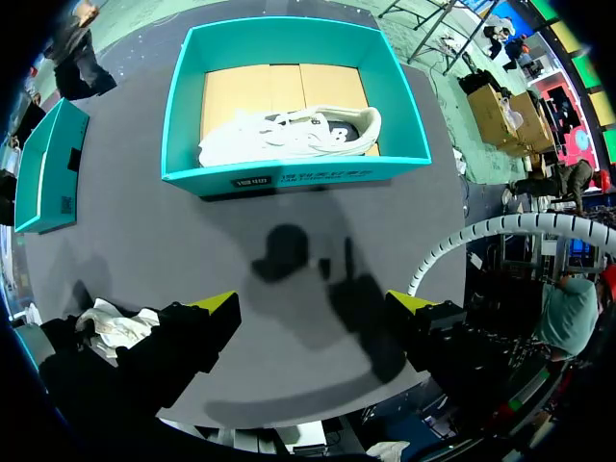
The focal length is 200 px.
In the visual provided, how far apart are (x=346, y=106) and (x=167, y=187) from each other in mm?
392

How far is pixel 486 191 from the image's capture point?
4.984 feet

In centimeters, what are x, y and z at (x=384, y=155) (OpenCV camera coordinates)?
(14.4, -13.2, 37.4)

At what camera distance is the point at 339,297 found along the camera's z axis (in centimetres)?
37.1

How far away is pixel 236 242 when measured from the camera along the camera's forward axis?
1.101ft

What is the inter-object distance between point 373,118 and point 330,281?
287 millimetres

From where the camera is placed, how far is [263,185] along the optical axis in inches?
12.02

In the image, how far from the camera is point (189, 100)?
0.245 m

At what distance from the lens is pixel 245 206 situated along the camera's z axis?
0.341m

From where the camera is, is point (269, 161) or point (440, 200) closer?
point (269, 161)

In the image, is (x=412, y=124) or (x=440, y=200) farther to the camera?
(x=440, y=200)

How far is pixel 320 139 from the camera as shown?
0.873ft

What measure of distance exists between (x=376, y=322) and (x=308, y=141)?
14.95 inches

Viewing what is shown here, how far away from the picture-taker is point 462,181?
4.627 ft

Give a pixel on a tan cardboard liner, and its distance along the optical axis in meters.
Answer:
(242,91), 0.332 meters

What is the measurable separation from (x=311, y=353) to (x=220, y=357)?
0.621 feet

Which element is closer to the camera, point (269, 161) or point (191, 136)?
point (269, 161)

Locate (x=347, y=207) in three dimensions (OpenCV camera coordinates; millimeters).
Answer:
(67, -27, 379)
